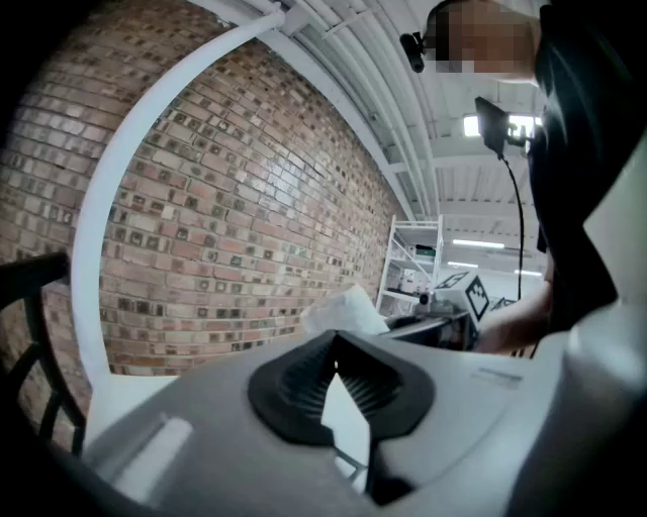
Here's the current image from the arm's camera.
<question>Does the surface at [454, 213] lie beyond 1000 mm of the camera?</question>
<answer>Yep</answer>
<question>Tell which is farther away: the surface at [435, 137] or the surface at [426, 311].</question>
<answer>The surface at [435, 137]</answer>
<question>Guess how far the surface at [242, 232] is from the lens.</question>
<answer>620 mm</answer>
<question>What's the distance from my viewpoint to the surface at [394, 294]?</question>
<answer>1671 mm</answer>
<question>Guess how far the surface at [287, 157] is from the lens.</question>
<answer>732 mm</answer>
